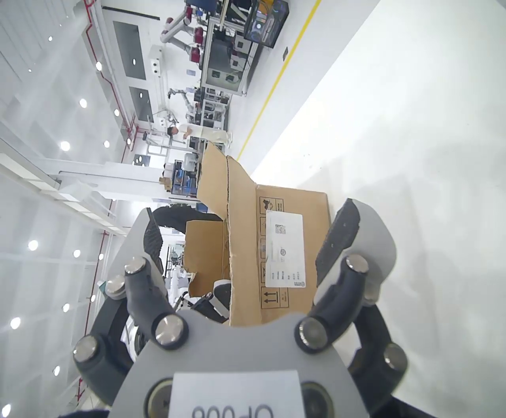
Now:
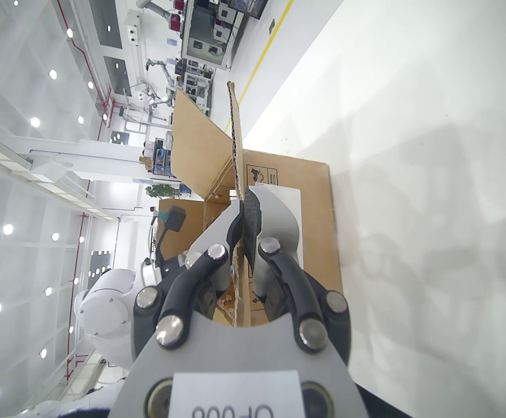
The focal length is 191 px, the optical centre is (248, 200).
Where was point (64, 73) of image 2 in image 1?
[93, 102]
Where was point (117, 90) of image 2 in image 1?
[141, 117]
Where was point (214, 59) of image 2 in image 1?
[230, 86]
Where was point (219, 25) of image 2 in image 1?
[236, 56]
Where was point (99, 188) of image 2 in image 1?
[120, 207]
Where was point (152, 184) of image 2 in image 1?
[170, 203]
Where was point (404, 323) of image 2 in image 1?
[444, 329]
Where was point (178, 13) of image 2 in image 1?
[197, 46]
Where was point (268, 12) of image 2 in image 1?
[281, 40]
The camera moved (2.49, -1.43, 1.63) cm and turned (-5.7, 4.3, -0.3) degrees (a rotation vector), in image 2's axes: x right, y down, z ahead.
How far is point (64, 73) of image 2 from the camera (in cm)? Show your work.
Same point in image 1: (93, 102)
Lens distortion: too large to triangulate
Estimated depth: about 552.5 cm
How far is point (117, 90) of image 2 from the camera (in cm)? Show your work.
Same point in image 1: (141, 117)
Lens distortion: too large to triangulate
Estimated depth: about 710.1 cm
